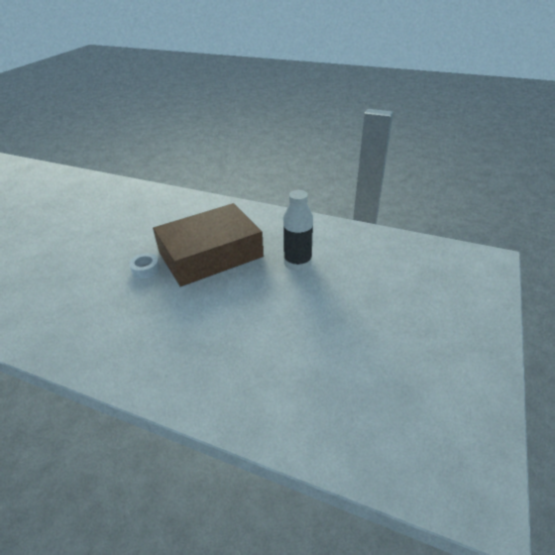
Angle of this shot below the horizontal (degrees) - 40 degrees
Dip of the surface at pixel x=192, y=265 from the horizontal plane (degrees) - 90 degrees
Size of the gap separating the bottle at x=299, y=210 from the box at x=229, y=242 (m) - 0.039 m
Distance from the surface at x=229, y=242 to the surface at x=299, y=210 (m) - 0.134 m
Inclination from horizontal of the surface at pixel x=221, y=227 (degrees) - 0 degrees
